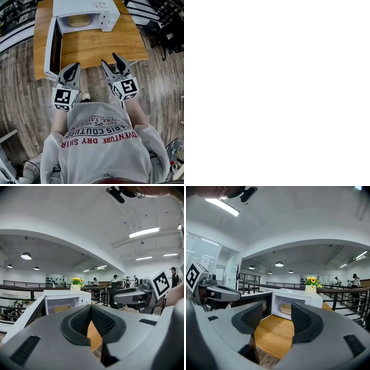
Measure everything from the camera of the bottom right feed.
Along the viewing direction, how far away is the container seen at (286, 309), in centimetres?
44.7 centimetres

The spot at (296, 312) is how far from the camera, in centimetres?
8.0 centimetres

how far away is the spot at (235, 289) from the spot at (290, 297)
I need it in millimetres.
2397 millimetres

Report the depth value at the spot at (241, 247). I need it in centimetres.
208.0 centimetres

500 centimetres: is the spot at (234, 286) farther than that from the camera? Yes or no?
no

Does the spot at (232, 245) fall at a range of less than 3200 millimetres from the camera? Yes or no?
yes

